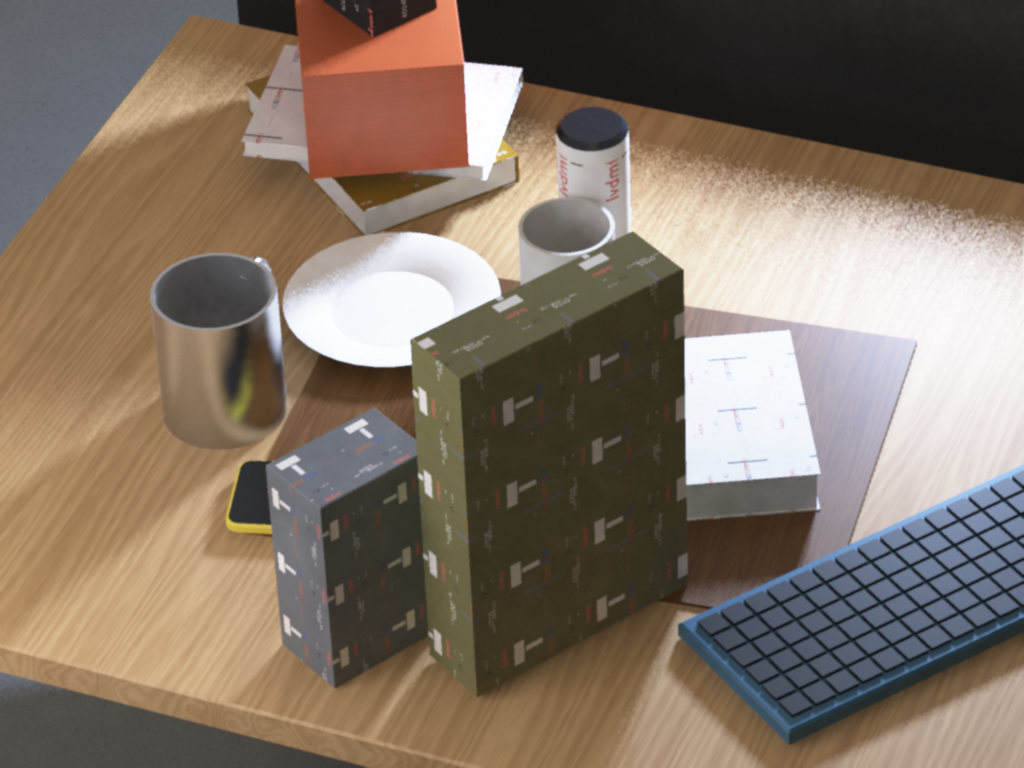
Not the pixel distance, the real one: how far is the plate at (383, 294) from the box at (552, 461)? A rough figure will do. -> The actual distance between the plate at (383, 294) and the box at (552, 461) is close to 0.4 m.
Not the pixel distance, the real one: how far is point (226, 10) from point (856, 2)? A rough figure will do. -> The actual distance between point (226, 10) and point (856, 2) is close to 1.7 m.
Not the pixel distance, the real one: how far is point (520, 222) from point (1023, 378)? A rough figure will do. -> The actual distance between point (520, 222) and point (1023, 378) is close to 0.4 m.
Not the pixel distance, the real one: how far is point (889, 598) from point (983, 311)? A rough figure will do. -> The actual distance between point (889, 598) and point (983, 311) is close to 0.3 m.
